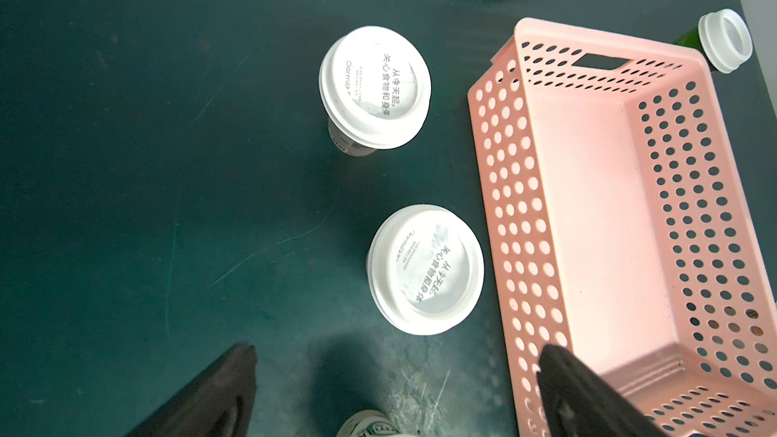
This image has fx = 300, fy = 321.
To get to the white-lidded yogurt cup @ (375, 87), what vertical direction in the photo does the pink basket @ (630, 272) need to move in? up
In the frame, is the white-lidded yogurt cup right or left of the jaws? left
If the gripper moves 300 millimetres forward, will its fingertips overshoot the white-lidded yogurt cup? yes
The white-lidded yogurt cup is the goal; which way does the pink basket @ (630, 272) move relative to the camera: farther or closer? closer
The white-lidded yogurt cup: which way does the pink basket @ (630, 272) have to move to get there, right or left? left
